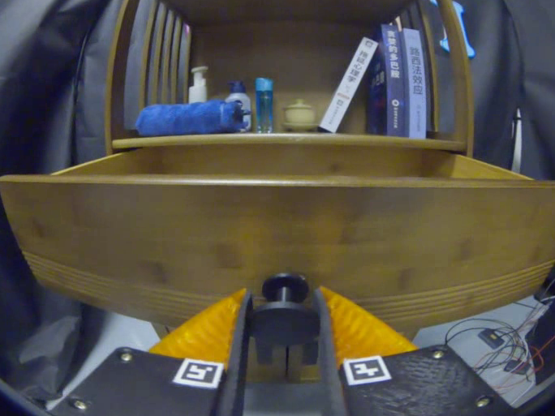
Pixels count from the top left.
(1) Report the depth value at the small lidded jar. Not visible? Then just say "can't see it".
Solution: About 53.6 cm from the camera.
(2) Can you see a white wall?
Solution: No.
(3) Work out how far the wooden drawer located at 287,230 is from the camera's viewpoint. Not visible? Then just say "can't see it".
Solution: Roughly 13.9 cm.
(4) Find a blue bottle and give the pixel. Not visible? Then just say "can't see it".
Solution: 264,104
